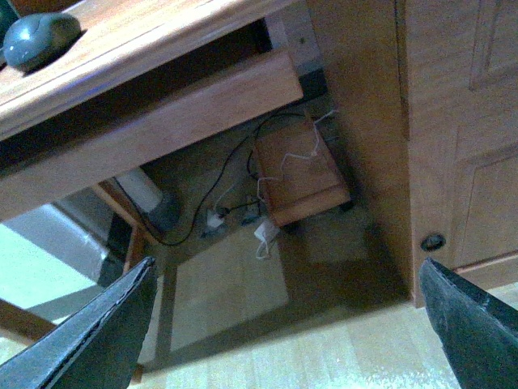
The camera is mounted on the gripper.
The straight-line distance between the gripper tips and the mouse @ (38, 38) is 36.1cm.
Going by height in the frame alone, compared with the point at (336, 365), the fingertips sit higher.
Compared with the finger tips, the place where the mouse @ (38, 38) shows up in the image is higher.
